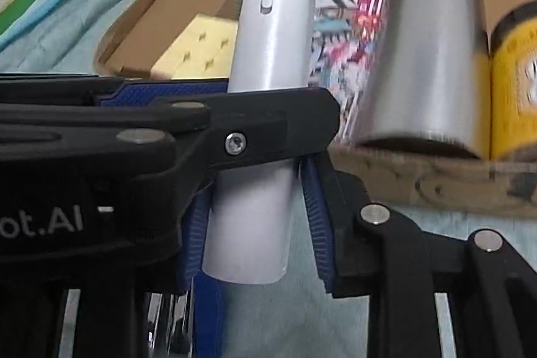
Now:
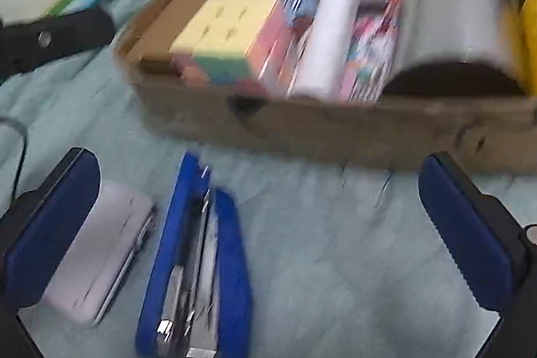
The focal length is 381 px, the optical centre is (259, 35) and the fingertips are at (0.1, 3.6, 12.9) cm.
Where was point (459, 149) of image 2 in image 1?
[418, 190]
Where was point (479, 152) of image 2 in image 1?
[436, 195]
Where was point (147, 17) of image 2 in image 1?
[129, 20]
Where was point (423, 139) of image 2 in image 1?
[387, 179]
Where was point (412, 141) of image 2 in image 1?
[376, 179]
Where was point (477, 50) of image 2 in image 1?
[439, 130]
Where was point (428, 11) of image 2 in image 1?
[399, 71]
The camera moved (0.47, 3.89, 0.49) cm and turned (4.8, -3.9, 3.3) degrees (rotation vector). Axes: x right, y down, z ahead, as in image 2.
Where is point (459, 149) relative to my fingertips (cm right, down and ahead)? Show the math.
Match in image 1: (418, 190)
Lens distortion: too large to triangulate
Depth ≈ 17.5 cm
Right of the camera ≈ 10.6 cm
Down from the camera ≈ 6.0 cm
From the fingertips = (right, down, depth) − fingertips = (10.6, 6.0, 17.5) − (0.1, 3.6, 12.9) = (10.5, 2.4, 4.6) cm
Between the fingers? no
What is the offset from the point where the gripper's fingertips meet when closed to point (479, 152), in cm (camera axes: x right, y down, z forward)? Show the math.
Match in image 1: (436, 195)
Lens distortion: too large to triangulate
Depth ≈ 17.0 cm
Right of the camera ≈ 11.6 cm
Down from the camera ≈ 6.2 cm
From the fingertips = (right, down, depth) − fingertips = (11.6, 6.2, 17.0) − (0.1, 3.6, 12.9) = (11.5, 2.6, 4.1) cm
Between the fingers? no
